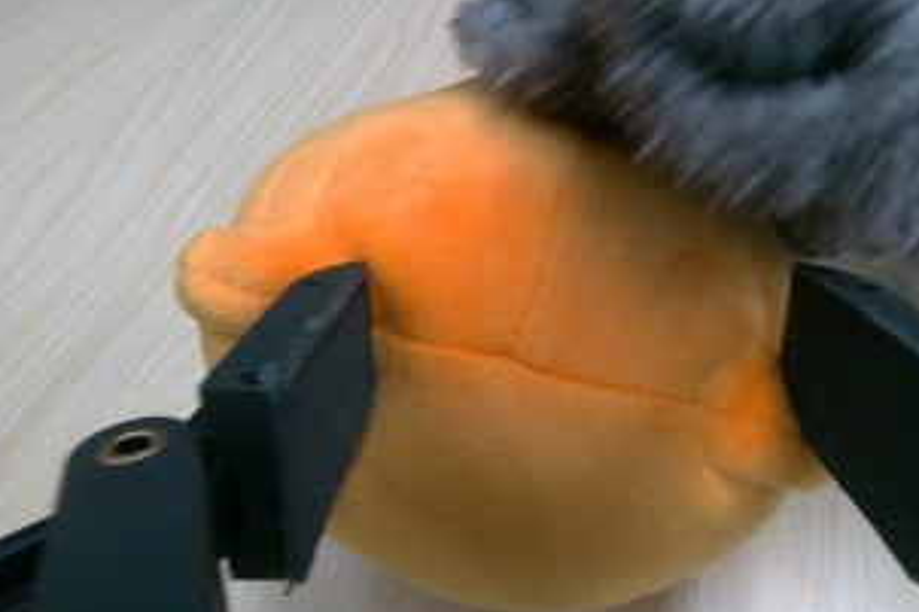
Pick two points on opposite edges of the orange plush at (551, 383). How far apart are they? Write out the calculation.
Physical size ≈ 8.4 cm
Opposite edges: (360, 114), (687, 573)
Size in the image = sqrt((687 - 360)^2 + (573 - 114)^2) = 564 px
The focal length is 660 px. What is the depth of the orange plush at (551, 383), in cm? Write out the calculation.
Distance = focal length * physical size / size in the image = 660 * 8.4 / 564 = 9.8 cm
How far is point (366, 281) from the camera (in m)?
0.091
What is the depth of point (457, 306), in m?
0.093
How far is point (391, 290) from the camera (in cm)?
9.5
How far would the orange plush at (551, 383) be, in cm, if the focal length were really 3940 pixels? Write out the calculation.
Distance = focal length * physical size / size in the image = 3940 * 8.4 / 564 = 58.7 cm
